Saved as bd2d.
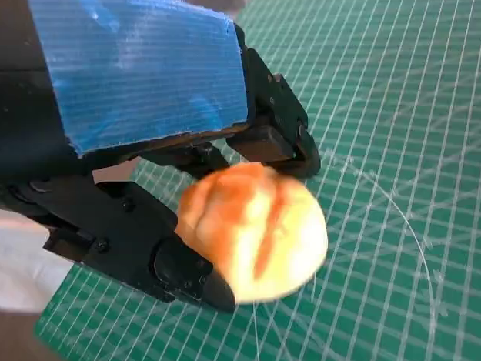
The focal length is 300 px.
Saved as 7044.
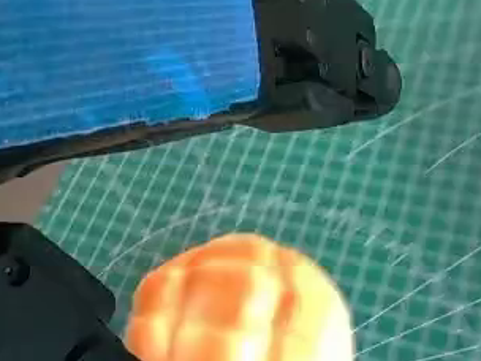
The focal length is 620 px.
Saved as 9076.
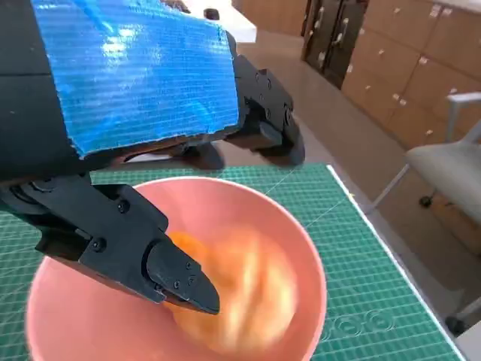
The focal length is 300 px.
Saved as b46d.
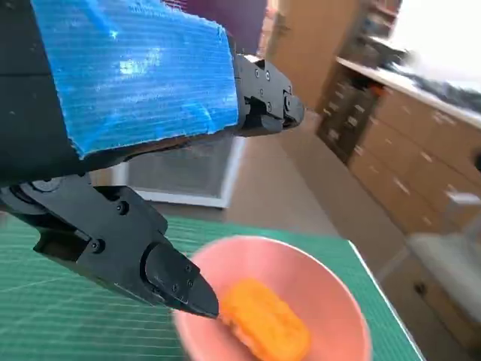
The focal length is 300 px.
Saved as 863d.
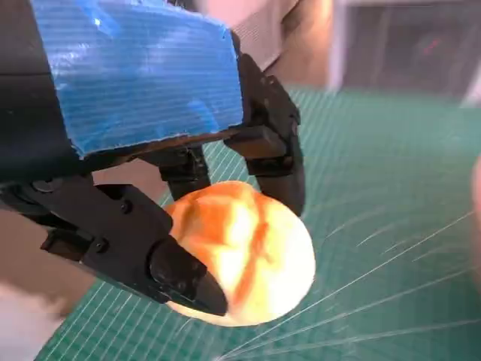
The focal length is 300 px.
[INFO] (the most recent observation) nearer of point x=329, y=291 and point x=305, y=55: Point x=329, y=291
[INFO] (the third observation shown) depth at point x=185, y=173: 43.8 centimetres
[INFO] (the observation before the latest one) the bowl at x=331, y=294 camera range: 35.7 centimetres
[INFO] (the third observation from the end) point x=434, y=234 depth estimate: 150.0 centimetres
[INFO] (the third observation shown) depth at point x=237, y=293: 22.8 centimetres
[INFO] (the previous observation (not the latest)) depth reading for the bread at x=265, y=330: 30.2 centimetres
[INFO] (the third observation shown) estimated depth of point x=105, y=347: 19.9 centimetres
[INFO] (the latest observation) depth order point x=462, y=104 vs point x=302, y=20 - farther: Point x=302, y=20
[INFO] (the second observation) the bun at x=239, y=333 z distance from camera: 19.3 centimetres
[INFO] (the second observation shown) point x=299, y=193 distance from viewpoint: 27.0 centimetres
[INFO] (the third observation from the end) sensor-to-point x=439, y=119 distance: 178.5 centimetres
